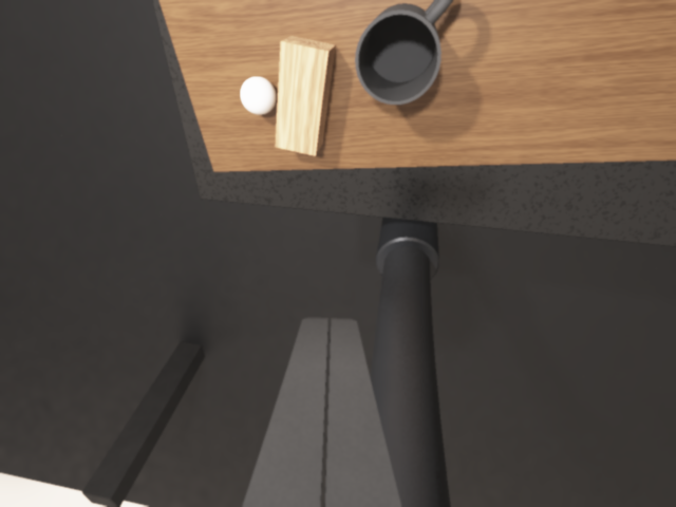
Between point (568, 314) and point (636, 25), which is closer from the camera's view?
point (636, 25)

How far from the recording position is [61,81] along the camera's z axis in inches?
49.12

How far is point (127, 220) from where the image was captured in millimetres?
1567

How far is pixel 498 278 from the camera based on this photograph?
1406 mm

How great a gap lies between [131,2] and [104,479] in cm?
169.1

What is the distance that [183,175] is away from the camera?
4.542ft

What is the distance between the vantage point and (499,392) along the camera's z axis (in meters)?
1.803

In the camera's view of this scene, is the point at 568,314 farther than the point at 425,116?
Yes

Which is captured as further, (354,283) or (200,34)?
(354,283)

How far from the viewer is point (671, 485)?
2009 mm

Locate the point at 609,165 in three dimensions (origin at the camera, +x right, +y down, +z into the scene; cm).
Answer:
(31.0, -10.0, 42.5)

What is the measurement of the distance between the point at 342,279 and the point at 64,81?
119.1 centimetres

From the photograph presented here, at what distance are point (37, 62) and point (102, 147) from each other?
303mm

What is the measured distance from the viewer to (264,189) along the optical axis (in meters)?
0.527

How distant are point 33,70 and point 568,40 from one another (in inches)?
61.76

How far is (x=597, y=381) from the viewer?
5.380ft

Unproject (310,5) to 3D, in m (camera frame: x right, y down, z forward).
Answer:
(-0.029, -0.254, 0.384)
